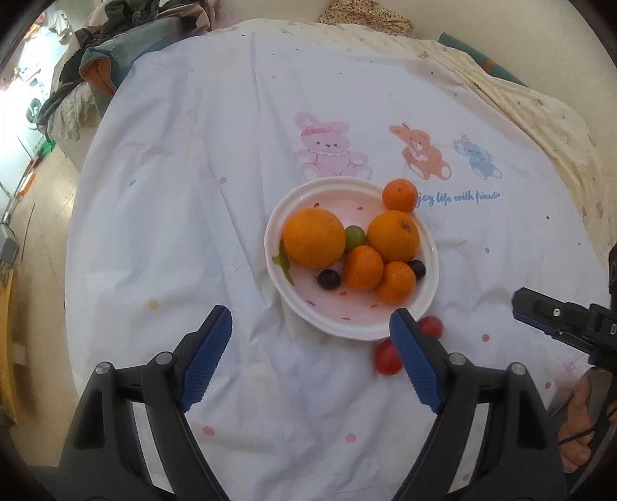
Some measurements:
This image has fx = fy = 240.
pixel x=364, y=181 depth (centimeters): 29.8
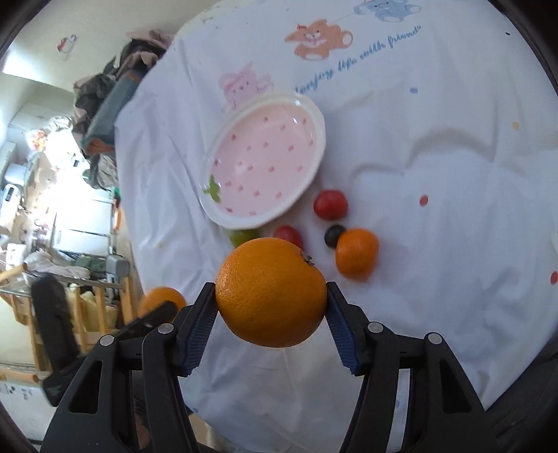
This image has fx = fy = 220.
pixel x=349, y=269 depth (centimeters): 16.2
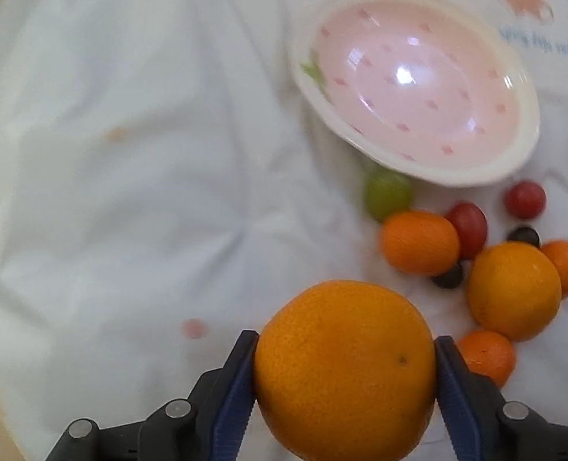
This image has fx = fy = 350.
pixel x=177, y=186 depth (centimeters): 20.0
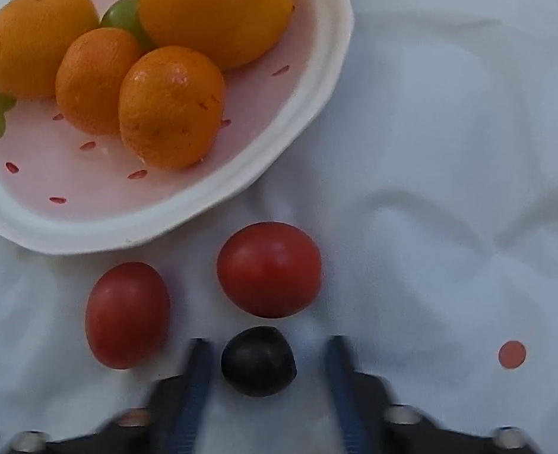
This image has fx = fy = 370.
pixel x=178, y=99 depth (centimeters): 10.9
